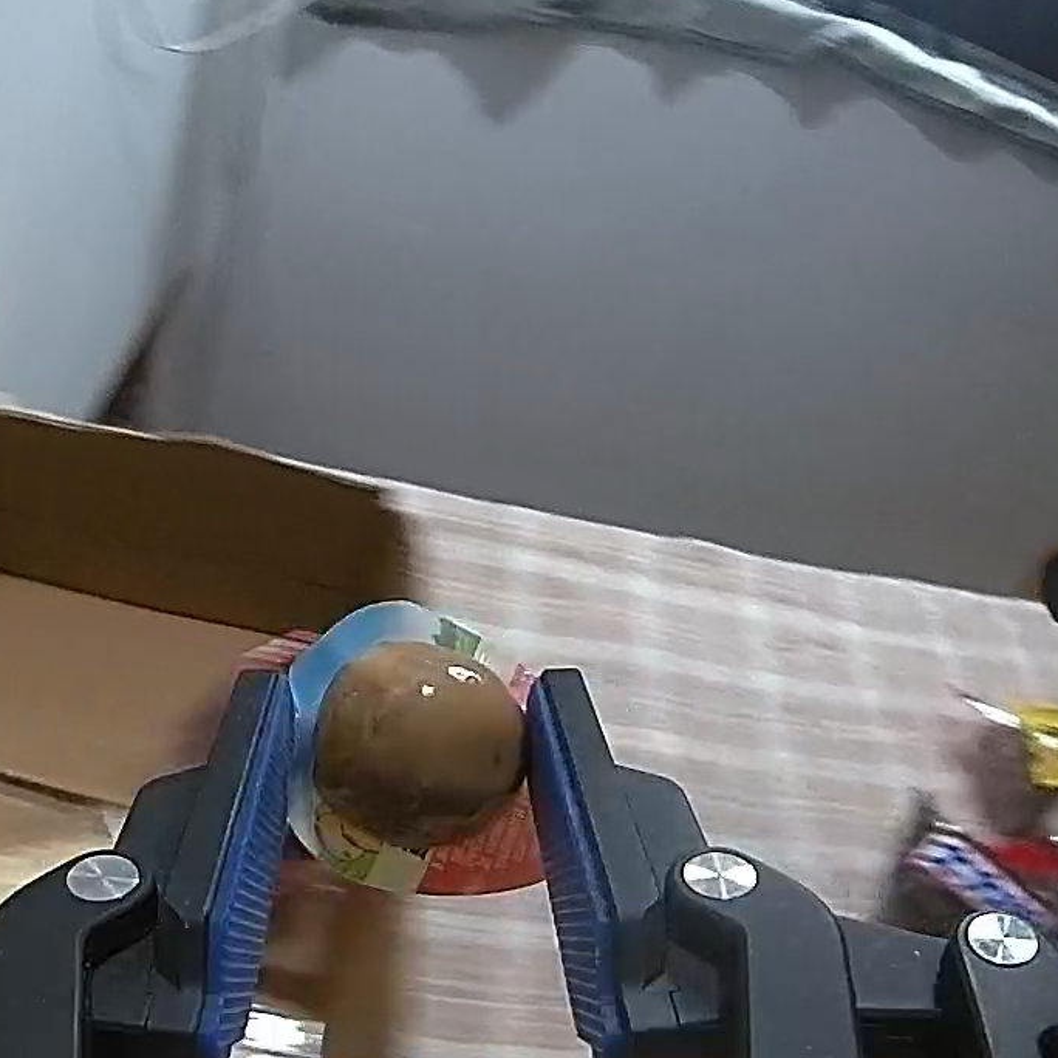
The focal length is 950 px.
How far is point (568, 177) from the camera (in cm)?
72.2
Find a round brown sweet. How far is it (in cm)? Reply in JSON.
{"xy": [415, 726], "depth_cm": 11.2}
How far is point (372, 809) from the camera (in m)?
0.112
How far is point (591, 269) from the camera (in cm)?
76.4
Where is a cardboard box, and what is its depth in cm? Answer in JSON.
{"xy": [11, 614], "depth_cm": 28.1}
